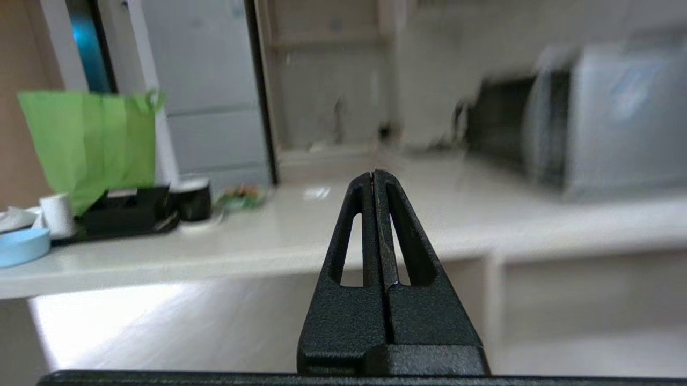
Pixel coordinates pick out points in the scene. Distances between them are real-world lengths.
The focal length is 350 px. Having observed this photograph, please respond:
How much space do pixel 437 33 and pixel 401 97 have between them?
0.43 meters

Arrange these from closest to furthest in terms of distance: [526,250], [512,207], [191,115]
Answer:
[526,250], [512,207], [191,115]

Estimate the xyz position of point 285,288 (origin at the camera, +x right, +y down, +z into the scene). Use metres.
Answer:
(-0.402, 0.615, 2.273)

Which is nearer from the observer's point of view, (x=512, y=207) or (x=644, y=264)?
(x=512, y=207)

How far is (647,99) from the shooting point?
668 millimetres

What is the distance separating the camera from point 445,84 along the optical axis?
7.266 feet

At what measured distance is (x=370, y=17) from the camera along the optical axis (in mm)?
2654

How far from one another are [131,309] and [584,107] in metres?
2.53

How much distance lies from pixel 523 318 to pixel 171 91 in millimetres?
2234

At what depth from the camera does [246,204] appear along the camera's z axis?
36.58 inches

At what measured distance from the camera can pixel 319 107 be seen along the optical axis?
2.86m

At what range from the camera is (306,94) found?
9.267 feet

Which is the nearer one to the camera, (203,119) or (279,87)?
(203,119)

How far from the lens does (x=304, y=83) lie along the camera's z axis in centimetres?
280.0

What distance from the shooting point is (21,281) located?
24.43 inches

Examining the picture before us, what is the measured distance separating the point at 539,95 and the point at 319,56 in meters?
2.24

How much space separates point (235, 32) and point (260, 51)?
178 mm

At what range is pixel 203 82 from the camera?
2.16 metres

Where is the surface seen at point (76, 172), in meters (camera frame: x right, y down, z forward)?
(-0.719, -0.058, 0.913)

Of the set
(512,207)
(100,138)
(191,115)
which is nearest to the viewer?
(512,207)

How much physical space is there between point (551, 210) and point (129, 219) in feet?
3.03

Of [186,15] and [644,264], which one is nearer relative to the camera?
[644,264]

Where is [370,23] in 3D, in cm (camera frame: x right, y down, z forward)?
(18.3, -131.3, 266.5)
